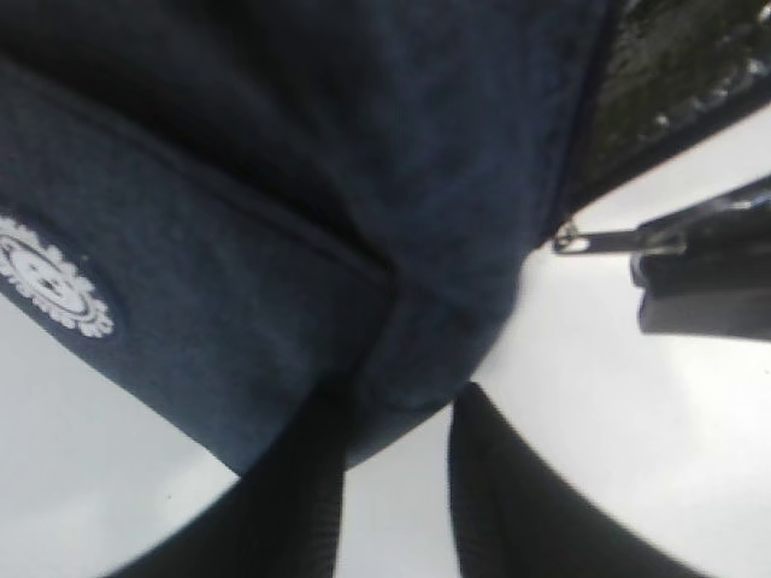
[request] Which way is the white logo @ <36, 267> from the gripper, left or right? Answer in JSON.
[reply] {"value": "left"}
